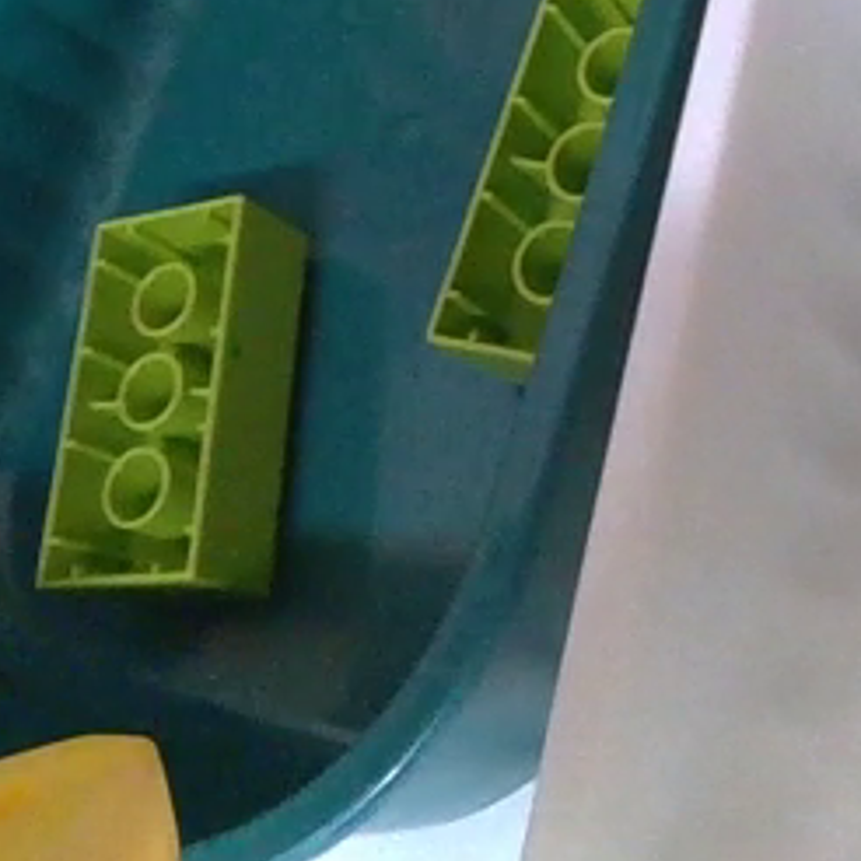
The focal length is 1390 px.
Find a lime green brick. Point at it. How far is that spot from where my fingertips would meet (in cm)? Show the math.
Where the fingertips would meet: at (631, 805), depth ≈ 9.3 cm
Lime green brick: at (176, 393), depth ≈ 23.0 cm
Ahead = object depth - fingertip depth = 23.0 - 9.3 = 13.7 cm
Right of the fingertips ≈ -7.3 cm
Down from the fingertips ≈ -1.8 cm
Straight-line distance = sqrt(ahead^2 + right^2 + down^2) = sqrt(13.7^2 + (-7.3)^2 + (-1.8)^2) = 15.6 cm
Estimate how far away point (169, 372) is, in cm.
22.8
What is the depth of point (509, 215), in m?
0.207
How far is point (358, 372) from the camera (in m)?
0.233
